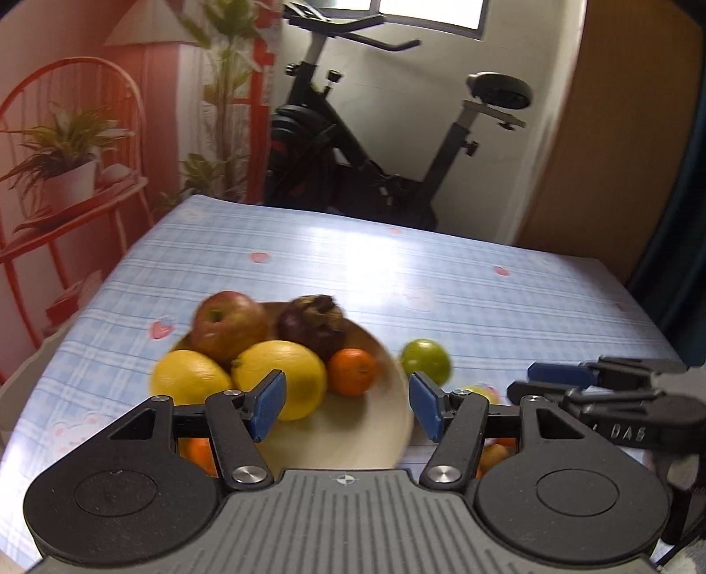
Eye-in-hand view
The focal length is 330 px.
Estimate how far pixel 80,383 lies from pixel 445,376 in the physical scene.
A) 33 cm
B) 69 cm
A
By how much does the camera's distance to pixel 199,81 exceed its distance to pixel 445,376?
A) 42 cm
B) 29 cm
A
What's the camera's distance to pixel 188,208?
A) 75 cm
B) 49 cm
B
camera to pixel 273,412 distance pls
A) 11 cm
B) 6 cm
A
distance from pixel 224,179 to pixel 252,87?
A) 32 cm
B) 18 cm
A
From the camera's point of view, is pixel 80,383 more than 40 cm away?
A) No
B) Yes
A
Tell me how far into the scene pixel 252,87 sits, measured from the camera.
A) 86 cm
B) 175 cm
A
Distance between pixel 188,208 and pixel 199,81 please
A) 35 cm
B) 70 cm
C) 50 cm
C
